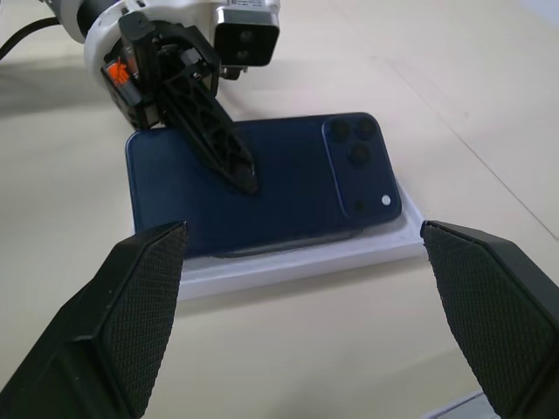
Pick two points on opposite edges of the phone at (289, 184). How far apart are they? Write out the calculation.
Real size ≈ 16.2 cm
Edges: (131, 197), (393, 176)
Size in the image = √((393 - 131)² + (197 - 176)²) = 263 px
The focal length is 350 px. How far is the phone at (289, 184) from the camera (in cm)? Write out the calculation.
Depth = focal length · real size / size in the image = 350 · 16.2 / 263 = 21.6 cm
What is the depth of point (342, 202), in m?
0.212
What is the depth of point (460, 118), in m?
0.338
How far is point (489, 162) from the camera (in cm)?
29.8
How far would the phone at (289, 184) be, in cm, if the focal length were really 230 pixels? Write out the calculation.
Depth = focal length · real size / size in the image = 230 · 16.2 / 263 = 14.2 cm
